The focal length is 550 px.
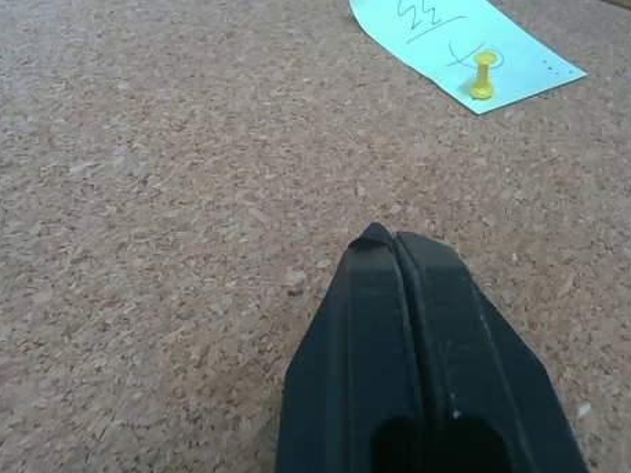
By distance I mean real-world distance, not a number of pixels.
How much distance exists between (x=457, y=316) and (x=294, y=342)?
3.9 centimetres

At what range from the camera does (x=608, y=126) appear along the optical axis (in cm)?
15.5

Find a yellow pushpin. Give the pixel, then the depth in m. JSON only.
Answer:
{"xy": [485, 75], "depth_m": 0.161}

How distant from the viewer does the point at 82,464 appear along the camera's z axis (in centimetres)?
8.8

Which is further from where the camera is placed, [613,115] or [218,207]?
[613,115]

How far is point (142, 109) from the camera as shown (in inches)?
5.88

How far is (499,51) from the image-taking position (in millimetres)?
181

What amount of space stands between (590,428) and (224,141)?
104 mm

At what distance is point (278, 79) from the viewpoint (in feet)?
0.54

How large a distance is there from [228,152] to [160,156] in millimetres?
16

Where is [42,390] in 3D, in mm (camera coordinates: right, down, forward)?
(-46, 26, 95)

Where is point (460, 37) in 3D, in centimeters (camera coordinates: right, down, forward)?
(5.1, -7.1, 18.7)

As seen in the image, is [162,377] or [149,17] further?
[149,17]

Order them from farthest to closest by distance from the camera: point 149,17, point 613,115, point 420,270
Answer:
point 149,17
point 613,115
point 420,270

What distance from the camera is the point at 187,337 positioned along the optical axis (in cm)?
10.3

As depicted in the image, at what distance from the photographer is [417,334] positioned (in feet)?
0.23

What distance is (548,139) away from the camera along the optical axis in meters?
0.15

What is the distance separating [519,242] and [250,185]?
2.51 inches
